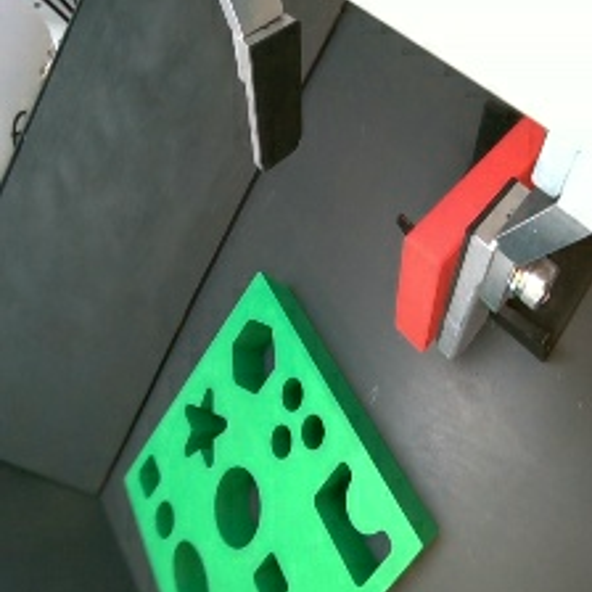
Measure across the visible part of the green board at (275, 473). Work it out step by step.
Real size ≈ 24.2 cm
Edges: (149, 552), (365, 418)
Size in the image = √((365 - 149)² + (552 - 418)²) = 254 px
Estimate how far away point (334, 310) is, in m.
0.41
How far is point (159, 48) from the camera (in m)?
0.42
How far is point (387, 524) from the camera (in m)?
0.30
